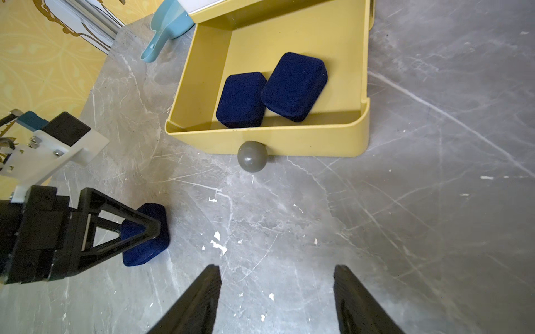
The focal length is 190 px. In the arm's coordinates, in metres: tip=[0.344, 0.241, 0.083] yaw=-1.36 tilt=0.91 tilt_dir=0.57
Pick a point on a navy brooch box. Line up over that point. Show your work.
Navy brooch box: at (141, 256)
Spot straight below the gripper: (311, 263)
Offset right in the image: about -0.190 m
Offset up in the image: about 0.001 m
Image right, in the arm's axes = (cos(yaw), sin(yaw)) = (cos(-1.36), sin(-1.36)) = (0.209, -0.978)
Image up, in the arm's axes = (-sin(yaw), cos(yaw)) = (0.978, 0.209)
Move = offset right * image right + offset up * image up = -0.190 * (0.209, -0.978) + 0.001 * (0.978, 0.209) = (-0.039, 0.186) m
Goal = tip + move = (0.344, 0.241) + (-0.039, 0.186) = (0.305, 0.427) m
Distance to move = sqrt((-0.039)^2 + 0.186^2) = 0.190 m
Lined up before moving (within 0.02 m)? 0.190 >= 0.02, so no
